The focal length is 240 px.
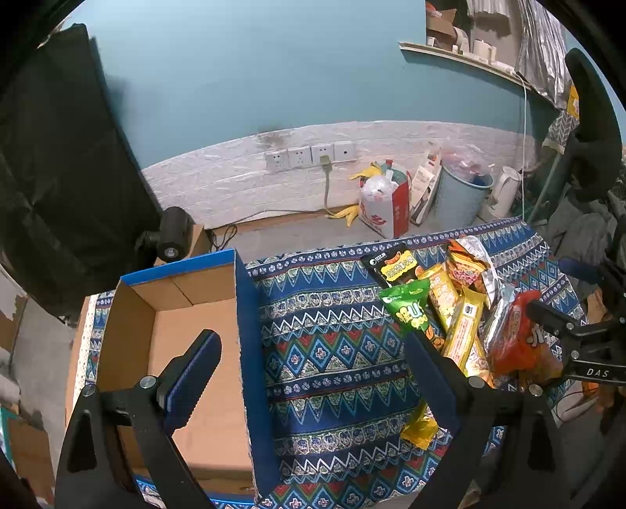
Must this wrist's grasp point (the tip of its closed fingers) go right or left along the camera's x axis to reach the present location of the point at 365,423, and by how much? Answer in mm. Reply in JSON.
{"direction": "right", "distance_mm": 68}

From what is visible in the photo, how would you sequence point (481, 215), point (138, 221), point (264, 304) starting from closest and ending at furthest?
point (264, 304) → point (138, 221) → point (481, 215)

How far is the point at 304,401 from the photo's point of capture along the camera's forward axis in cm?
27.0

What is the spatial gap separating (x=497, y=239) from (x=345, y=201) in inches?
27.36

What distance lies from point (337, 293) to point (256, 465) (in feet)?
0.897

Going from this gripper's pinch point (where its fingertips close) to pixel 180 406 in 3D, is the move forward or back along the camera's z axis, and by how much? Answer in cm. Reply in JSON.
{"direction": "back", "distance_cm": 6.5}

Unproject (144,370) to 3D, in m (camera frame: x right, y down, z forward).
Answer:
(-0.281, 0.179, 0.303)

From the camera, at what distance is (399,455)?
212mm

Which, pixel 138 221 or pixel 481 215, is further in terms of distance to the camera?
pixel 481 215

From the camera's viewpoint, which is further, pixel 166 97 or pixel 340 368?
pixel 166 97

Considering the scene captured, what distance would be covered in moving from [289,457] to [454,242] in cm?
41.3

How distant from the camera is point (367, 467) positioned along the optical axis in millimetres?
205

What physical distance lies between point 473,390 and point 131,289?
1.489 ft

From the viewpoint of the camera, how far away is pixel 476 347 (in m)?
0.261

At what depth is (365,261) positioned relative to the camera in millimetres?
381

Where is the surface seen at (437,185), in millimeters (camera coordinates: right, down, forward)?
(519, -326, 856)

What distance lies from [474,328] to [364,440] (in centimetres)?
19.8

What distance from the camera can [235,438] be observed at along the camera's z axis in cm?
25.8

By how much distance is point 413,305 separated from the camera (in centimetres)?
29.5

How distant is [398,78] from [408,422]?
94.0 cm

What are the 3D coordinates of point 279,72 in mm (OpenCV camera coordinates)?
(-100, -600, 570)

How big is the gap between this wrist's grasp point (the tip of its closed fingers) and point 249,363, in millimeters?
148

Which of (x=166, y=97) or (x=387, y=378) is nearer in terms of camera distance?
(x=387, y=378)

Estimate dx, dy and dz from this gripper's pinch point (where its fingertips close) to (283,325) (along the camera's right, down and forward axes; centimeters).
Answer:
(-4.1, 5.6, 21.7)

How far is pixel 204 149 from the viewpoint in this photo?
73.6cm

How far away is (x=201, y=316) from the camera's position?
37.7cm

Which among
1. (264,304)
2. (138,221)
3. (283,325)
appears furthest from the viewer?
(138,221)
